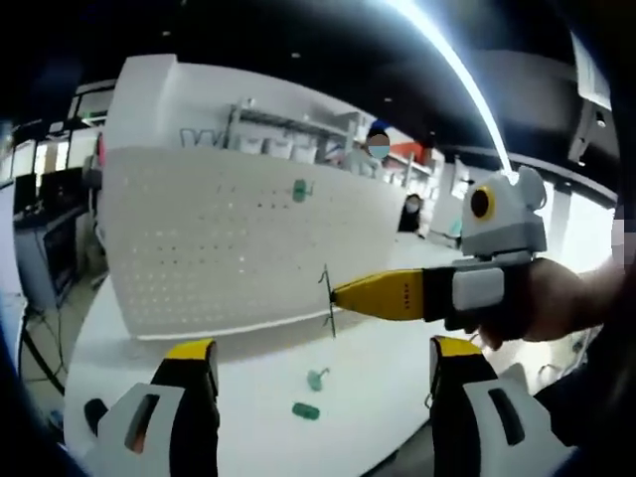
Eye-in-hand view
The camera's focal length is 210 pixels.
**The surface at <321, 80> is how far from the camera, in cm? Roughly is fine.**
242 centimetres

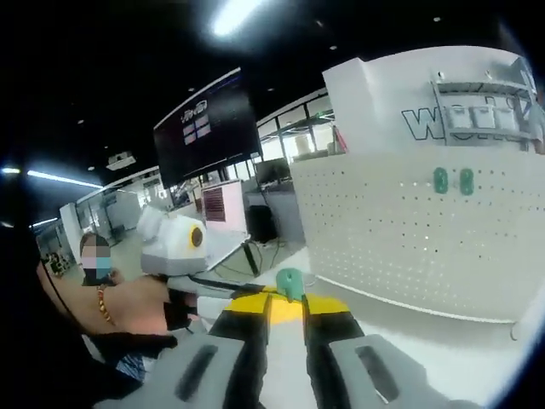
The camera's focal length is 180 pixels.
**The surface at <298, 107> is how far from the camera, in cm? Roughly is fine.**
391 centimetres

